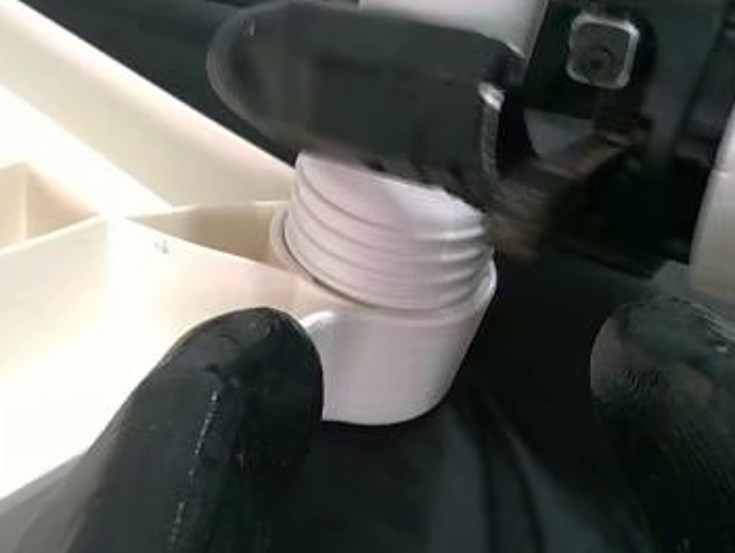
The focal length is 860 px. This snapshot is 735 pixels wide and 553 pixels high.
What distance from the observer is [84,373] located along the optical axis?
0.559 feet

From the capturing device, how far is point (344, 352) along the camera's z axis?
0.18 m

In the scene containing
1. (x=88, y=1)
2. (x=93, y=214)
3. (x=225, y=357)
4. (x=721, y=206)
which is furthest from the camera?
(x=88, y=1)

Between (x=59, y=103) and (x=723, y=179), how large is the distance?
186mm

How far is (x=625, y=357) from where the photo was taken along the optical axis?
0.09 m

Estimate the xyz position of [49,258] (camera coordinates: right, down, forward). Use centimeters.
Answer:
(-6.0, -0.3, 16.2)

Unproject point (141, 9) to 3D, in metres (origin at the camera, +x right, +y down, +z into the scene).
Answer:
(-0.093, -0.110, 0.356)

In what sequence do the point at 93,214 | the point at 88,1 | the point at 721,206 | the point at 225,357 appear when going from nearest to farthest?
the point at 225,357
the point at 721,206
the point at 93,214
the point at 88,1

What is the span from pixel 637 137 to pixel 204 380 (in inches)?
3.56

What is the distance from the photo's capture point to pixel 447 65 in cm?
12.2

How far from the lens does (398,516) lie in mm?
180

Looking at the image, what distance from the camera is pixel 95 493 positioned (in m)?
0.06

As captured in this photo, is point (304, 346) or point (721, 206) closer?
point (304, 346)

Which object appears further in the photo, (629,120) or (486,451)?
(486,451)

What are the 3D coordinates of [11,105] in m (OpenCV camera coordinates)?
(-0.104, -0.050, 0.251)

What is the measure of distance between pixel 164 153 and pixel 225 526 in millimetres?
175

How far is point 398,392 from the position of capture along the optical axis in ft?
0.63

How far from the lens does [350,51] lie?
0.434 feet

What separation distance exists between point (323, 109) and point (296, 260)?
0.154ft

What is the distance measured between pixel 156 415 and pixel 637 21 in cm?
10.2

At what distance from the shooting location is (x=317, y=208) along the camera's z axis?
17.2cm

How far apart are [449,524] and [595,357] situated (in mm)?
96

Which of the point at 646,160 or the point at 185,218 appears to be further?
the point at 185,218
